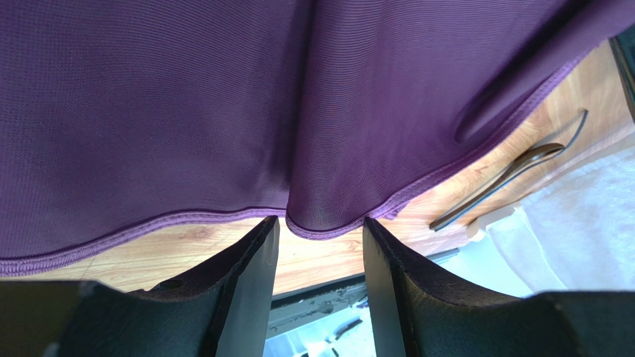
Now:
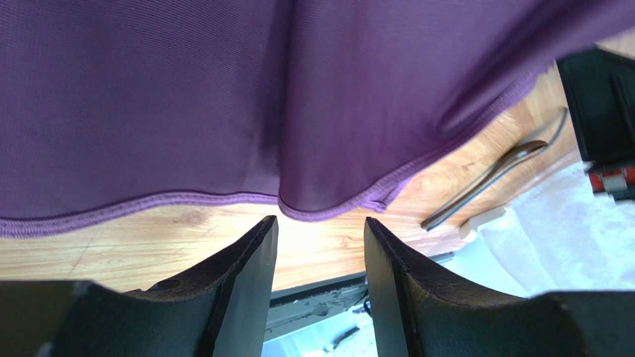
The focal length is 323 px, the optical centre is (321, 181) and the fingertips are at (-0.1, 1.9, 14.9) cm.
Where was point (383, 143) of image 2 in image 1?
[398, 156]
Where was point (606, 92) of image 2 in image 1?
out of view
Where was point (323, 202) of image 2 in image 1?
[334, 221]
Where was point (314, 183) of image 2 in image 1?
[325, 202]
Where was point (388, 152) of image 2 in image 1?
[403, 165]
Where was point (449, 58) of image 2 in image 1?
[471, 67]
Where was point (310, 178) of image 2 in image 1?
[321, 195]
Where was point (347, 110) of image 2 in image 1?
[362, 125]
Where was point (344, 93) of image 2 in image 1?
[360, 109]
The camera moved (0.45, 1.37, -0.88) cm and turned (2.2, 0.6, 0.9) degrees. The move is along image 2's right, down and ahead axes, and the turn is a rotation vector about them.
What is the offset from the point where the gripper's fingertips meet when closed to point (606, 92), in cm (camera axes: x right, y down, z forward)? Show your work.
In image 1: out of view, so can't triangulate
Depth ~ 19.2 cm
Right of the camera ~ 17.2 cm
Down from the camera ~ -5.4 cm
From the fingertips = (right, down, depth) - fingertips = (17.2, -5.4, 19.2) - (-0.1, 1.9, 14.9) = (17.3, -7.3, 4.3) cm
Between the fingers? no
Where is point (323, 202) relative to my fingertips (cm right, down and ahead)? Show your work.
In image 1: (334, 221)
Lens distortion: small
Corrected for the turn = (334, 221) rotated by (-2.2, -0.6, -0.9) degrees = (331, 233)
Disparity in y = 233 - 202 = 31 px
Pixels from centre = 233 - 181 = 52 px
Depth = (focal length * move down - pixels from centre * move ahead) / disparity = (323 * 1.37 - 52 * (-0.88)) / 31 = (442.51 - (-45.76)) / 31 = 488.27 / 31 = 15.8 cm
Right of the camera = (x - centre x) * depth / focal length = (323 - 321) * 15.8 / 323 = 0.1 cm
Down from the camera = (y - centre y) * depth / focal length = (202 - 181) * 15.8 / 323 = 1.0 cm
From the fingertips = (right, down, depth) - fingertips = (0.1, 1.0, 15.8) - (-0.1, 1.9, 14.9) = (0.2, -0.9, 0.9) cm
Between the fingers? maybe
